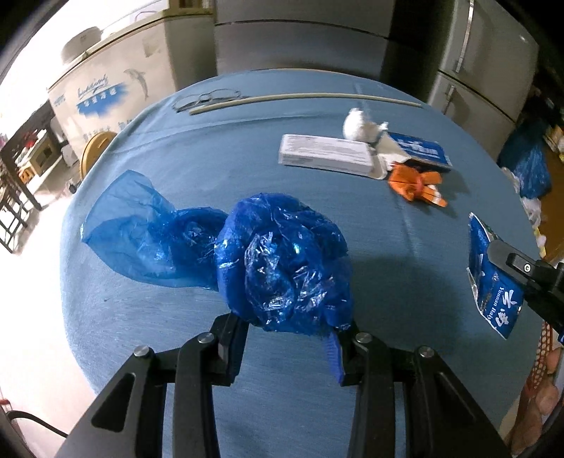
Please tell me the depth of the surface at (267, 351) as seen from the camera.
roughly 13.2 cm
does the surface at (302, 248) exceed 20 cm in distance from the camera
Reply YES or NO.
NO
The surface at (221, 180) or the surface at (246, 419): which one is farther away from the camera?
the surface at (221, 180)
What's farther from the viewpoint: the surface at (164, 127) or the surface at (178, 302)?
the surface at (164, 127)
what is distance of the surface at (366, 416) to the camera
roughly 4.0 cm
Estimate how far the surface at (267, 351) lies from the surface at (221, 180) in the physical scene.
roughly 16.8 cm
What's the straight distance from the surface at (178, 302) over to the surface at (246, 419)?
roughly 9.8 cm
